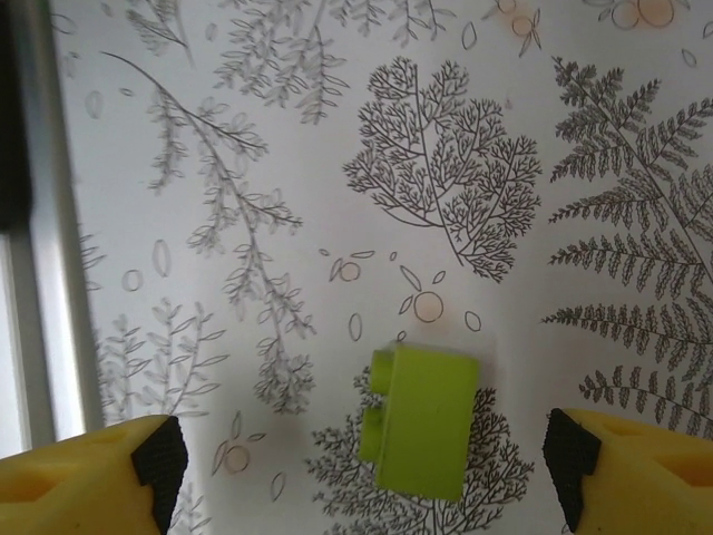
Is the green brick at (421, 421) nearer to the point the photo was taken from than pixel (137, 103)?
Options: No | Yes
Yes
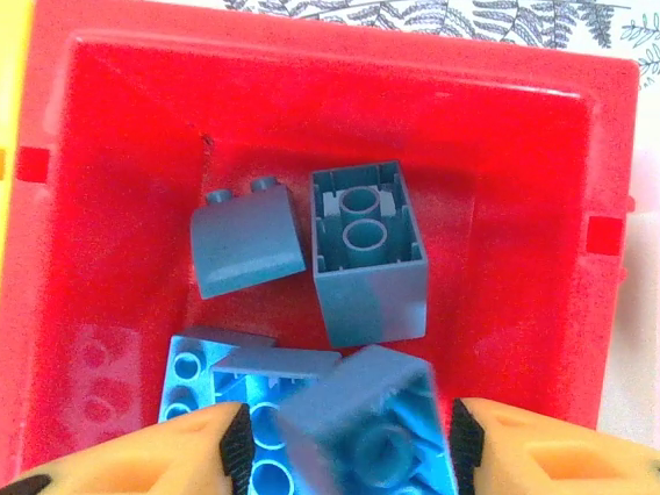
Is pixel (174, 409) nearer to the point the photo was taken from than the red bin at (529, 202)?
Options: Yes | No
No
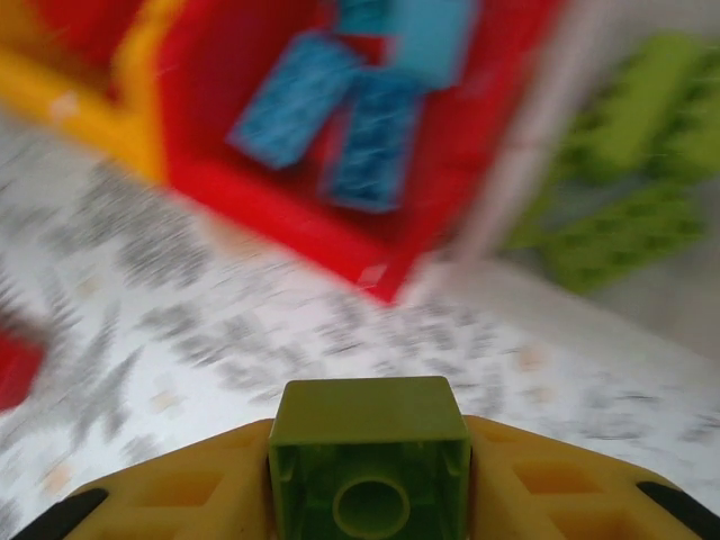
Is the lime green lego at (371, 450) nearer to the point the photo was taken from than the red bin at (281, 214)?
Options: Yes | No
Yes
